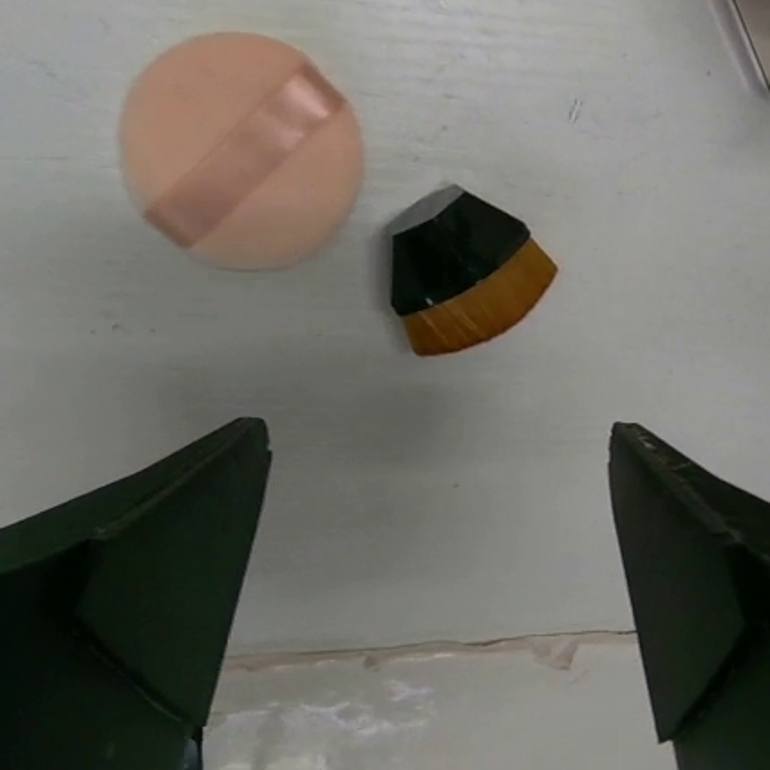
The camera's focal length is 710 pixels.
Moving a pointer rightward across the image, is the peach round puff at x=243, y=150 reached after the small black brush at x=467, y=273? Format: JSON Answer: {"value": "no"}
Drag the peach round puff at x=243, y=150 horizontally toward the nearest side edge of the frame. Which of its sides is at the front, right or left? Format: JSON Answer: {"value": "left"}
